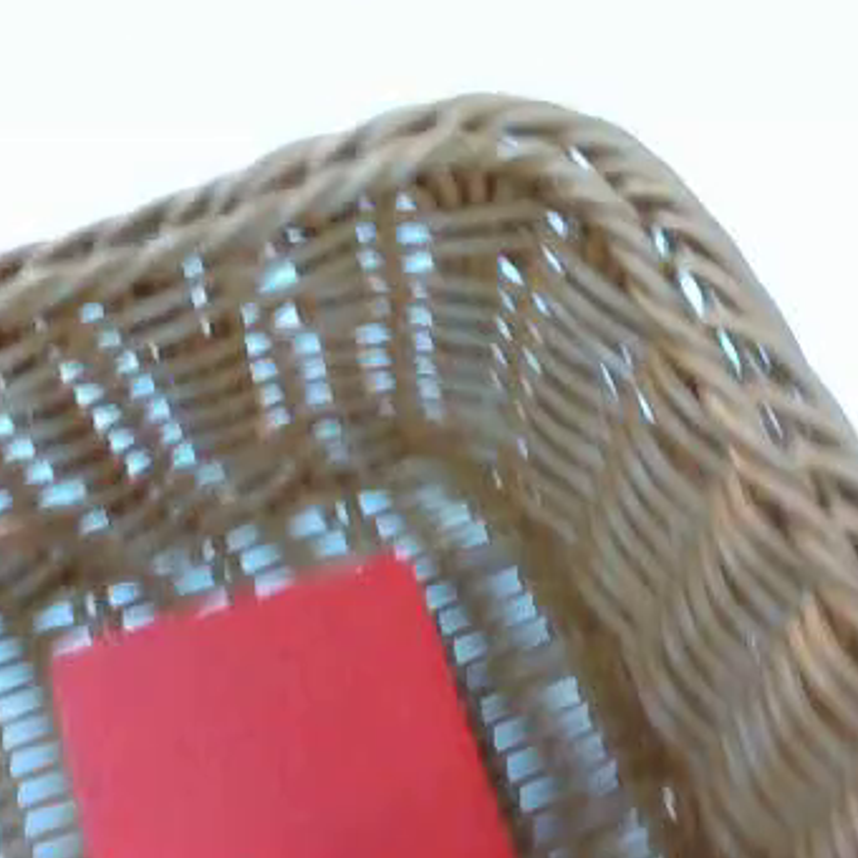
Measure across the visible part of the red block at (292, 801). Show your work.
True span ≈ 4.9 cm
Opposite edges: (88, 851), (478, 756)
Apparent span = √((478 − 88)² + (851 − 756)²) = 401 px
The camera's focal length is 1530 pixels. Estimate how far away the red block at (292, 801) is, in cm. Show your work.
Depth = focal length × true span / apparent span = 1530 × 4.9 / 401 = 18.7 cm
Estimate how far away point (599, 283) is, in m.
0.220
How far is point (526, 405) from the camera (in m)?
0.250
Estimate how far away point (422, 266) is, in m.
0.241
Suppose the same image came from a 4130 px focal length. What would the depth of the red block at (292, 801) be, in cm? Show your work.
Depth = focal length × true span / apparent span = 4130 × 4.9 / 401 = 50.5 cm
